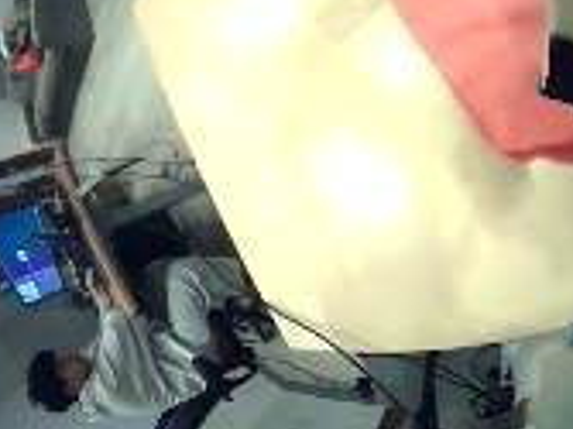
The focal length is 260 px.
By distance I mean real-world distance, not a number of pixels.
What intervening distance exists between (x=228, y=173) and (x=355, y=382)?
1708 mm

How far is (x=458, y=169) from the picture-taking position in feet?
0.753

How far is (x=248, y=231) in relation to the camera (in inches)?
16.42

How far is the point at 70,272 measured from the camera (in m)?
1.507

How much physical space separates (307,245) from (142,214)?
0.960 metres

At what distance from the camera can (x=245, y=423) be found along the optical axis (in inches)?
64.32

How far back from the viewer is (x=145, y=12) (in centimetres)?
36.0

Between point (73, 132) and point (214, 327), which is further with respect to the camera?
point (73, 132)

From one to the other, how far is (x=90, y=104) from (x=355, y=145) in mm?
3132

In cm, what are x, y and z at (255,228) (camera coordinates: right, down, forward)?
(-4.9, 2.2, 40.6)

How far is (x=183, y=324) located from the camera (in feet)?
3.363

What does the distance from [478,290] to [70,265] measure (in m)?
2.239

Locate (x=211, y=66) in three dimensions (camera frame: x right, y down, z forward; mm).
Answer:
(-110, -219, 334)

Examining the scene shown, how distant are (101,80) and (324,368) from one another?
3141mm

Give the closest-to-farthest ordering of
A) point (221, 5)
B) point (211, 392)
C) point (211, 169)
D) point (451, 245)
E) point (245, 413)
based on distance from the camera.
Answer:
point (451, 245)
point (221, 5)
point (211, 169)
point (211, 392)
point (245, 413)

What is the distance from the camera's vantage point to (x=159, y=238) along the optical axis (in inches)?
71.89

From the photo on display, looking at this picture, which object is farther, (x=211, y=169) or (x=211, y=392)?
(x=211, y=392)

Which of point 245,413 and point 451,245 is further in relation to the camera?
point 245,413

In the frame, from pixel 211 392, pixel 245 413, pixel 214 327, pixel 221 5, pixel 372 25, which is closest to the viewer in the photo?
pixel 372 25

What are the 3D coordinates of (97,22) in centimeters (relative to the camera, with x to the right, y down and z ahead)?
(-179.3, -183.6, 166.3)

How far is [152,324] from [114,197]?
1706mm

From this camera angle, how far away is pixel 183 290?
1.060 metres

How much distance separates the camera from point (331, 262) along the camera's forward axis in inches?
13.93
